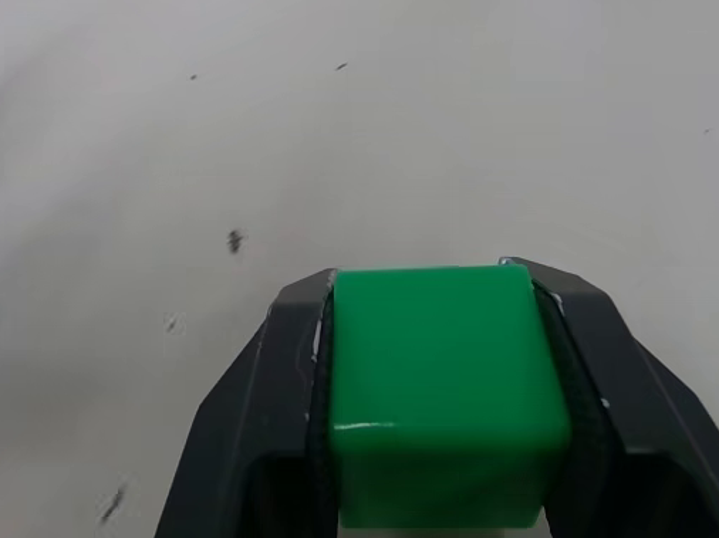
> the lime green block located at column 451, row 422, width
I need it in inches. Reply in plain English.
Measured across, the lime green block located at column 451, row 422 comes to 1.1 inches.
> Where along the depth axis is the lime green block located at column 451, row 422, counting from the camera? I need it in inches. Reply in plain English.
From the viewpoint of this photo, the lime green block located at column 451, row 422 is 2.5 inches away.
